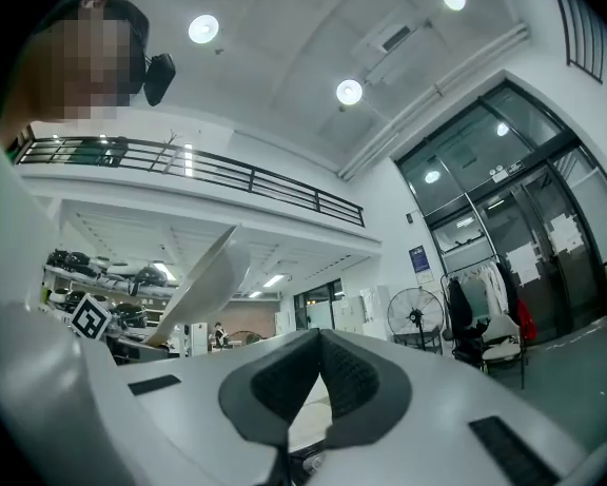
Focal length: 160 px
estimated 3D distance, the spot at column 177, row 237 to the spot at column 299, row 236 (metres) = 2.23
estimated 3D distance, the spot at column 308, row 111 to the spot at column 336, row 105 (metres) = 0.77
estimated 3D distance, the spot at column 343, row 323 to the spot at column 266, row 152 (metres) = 4.36
